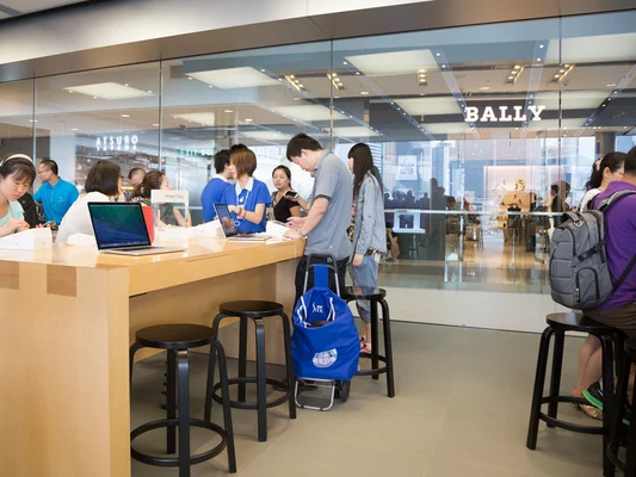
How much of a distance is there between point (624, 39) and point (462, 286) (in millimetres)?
2643

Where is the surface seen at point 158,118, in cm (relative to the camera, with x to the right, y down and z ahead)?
(-192, -144, 661)

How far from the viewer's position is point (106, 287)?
1818mm

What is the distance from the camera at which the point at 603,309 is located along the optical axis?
263 cm

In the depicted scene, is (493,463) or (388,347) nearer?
(493,463)

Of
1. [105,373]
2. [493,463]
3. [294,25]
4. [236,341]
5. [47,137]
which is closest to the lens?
[105,373]

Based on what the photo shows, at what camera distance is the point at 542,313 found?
512 cm

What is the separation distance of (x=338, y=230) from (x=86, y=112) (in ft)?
16.8

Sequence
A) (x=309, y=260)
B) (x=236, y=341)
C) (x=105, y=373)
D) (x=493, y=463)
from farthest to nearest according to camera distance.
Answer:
(x=236, y=341), (x=309, y=260), (x=493, y=463), (x=105, y=373)

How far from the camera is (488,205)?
5396 mm

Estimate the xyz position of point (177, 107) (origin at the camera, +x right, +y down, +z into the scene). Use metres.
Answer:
(-1.67, -1.55, 6.51)

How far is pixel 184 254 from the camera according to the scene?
2384 mm

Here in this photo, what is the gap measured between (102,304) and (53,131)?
6.43 metres

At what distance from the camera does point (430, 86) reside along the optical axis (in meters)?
5.54

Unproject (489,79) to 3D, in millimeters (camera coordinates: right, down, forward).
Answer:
(1644, -1524, 5282)

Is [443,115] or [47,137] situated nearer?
[443,115]

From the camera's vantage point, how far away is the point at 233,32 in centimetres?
506

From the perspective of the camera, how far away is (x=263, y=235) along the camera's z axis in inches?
142

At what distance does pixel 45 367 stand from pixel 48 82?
6.25 meters

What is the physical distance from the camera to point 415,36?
5.33m

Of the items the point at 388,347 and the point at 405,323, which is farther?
the point at 405,323

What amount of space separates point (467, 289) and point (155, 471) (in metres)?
3.81

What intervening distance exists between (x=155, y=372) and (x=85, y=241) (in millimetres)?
1465
